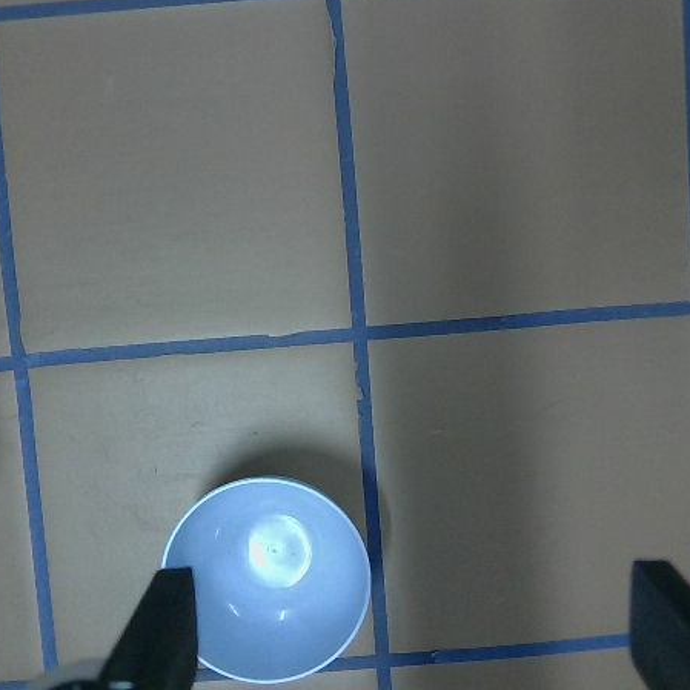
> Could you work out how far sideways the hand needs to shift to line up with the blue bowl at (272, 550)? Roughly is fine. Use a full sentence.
I need to move sideways to line up with the blue bowl, and the move is 73 millimetres left.
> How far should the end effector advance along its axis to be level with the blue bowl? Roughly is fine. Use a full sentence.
To be level with the blue bowl, the gripper must still advance 336 millimetres.
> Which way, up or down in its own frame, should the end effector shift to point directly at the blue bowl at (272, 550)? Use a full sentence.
To aim directly at the blue bowl at (272, 550), the end effector must shift, in its own frame, down.
